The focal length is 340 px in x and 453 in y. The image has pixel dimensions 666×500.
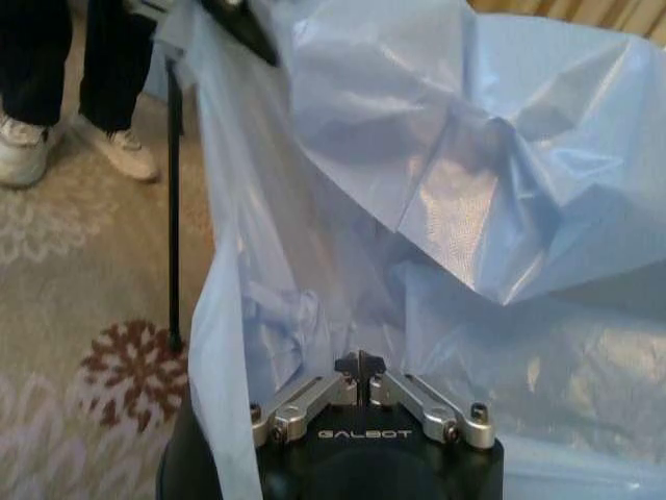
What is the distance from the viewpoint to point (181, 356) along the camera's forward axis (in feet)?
2.506

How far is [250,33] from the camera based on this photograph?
220mm

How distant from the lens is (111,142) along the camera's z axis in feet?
3.304

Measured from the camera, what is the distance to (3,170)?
30.40 inches

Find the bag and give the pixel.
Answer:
(437, 188)
